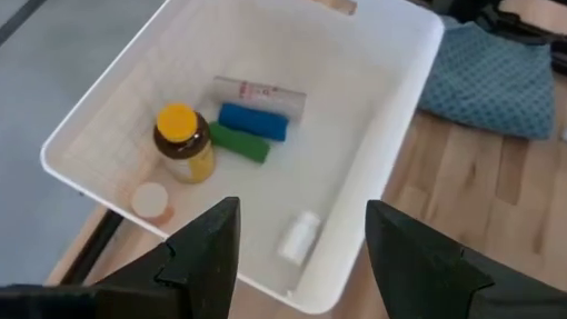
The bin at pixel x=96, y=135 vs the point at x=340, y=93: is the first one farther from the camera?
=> No
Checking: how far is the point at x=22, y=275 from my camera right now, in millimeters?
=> It's roughly 1217 mm from the lens.
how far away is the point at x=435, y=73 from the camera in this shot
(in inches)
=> Maybe 24.1 in.
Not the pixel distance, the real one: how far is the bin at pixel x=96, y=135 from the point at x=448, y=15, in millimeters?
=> It comes to 653 mm.
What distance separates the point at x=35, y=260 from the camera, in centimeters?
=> It's about 123.8 cm away.
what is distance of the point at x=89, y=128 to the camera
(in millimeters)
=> I'd say 364 mm.
